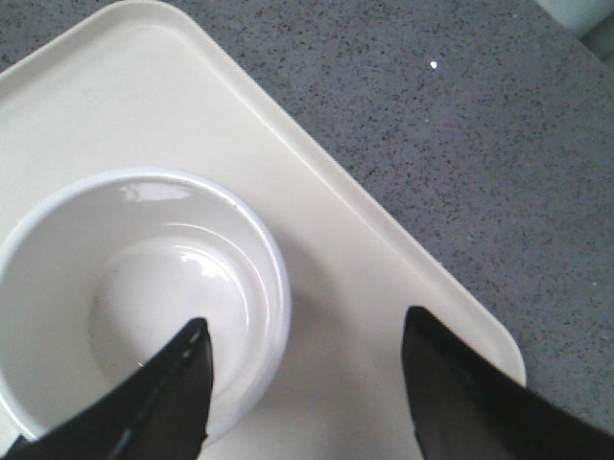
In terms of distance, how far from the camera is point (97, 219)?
0.604ft

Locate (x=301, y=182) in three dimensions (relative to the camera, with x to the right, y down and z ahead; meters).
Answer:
(-0.001, -0.020, 0.264)

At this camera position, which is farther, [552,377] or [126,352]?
[552,377]

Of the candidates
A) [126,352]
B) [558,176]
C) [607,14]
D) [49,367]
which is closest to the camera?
[49,367]

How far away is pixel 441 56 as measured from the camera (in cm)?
30.8

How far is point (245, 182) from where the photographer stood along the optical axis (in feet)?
0.85

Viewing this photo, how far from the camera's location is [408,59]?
0.30m

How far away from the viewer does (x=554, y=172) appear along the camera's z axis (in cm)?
30.0

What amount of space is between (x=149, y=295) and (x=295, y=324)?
0.07 metres

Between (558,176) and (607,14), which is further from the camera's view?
(607,14)

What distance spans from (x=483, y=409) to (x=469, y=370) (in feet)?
0.04

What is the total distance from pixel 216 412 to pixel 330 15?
0.24 meters

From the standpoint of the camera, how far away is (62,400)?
0.549 ft

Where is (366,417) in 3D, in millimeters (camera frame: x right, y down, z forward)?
(31, 99, 237)

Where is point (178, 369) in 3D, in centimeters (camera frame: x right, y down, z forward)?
(-2.3, 2.8, 8.9)

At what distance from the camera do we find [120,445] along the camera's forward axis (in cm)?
6.6

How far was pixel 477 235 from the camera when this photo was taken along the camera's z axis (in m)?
0.28

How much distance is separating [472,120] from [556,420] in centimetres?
25.8

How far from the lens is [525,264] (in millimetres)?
279

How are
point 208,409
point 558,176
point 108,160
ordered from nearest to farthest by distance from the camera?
point 208,409, point 108,160, point 558,176

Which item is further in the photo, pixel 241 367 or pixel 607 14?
pixel 607 14

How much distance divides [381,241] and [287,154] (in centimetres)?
7.2

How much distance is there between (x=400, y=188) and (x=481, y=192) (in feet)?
0.17
